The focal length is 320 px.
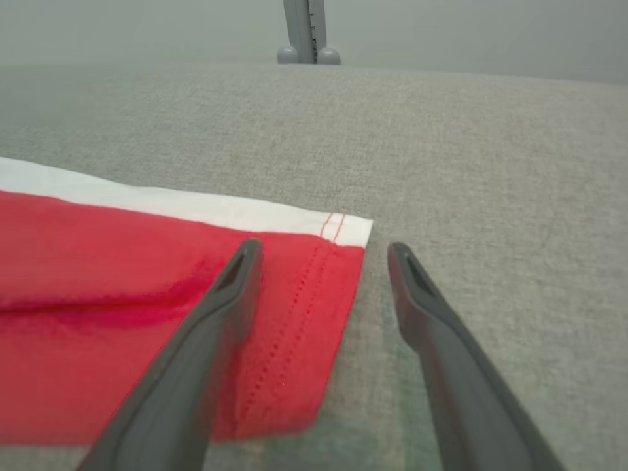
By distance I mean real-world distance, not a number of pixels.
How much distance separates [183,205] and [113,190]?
4.0 centimetres

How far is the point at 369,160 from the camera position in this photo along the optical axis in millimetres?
157

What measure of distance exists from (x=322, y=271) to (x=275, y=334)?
0.087ft

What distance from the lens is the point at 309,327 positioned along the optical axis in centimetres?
10.1

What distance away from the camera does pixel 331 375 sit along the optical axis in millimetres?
99

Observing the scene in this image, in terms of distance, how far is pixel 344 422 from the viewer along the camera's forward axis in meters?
0.091

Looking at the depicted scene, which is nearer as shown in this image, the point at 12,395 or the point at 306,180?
the point at 12,395

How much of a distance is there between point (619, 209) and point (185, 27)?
63.8 cm

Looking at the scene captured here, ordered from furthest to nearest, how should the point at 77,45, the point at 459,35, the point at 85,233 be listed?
the point at 77,45
the point at 459,35
the point at 85,233

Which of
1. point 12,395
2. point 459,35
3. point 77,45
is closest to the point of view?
point 12,395

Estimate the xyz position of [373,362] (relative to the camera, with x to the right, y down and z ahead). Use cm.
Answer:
(1.9, 4.0, 9.9)

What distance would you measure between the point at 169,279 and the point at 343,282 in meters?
0.060

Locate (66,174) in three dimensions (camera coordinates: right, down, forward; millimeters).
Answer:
(-127, -31, 164)

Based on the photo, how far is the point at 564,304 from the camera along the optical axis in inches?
4.07

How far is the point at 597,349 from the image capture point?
3.70 inches

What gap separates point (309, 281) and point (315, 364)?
0.027 metres

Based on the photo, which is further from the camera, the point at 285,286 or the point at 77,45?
the point at 77,45

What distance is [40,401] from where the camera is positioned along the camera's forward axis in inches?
3.65

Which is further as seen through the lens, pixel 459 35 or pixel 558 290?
pixel 459 35

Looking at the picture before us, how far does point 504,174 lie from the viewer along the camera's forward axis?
0.471 feet

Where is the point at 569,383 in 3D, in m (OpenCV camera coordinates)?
(0.076, 0.044, 0.090)

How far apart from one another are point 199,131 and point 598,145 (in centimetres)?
21.6

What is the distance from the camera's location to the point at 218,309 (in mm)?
77
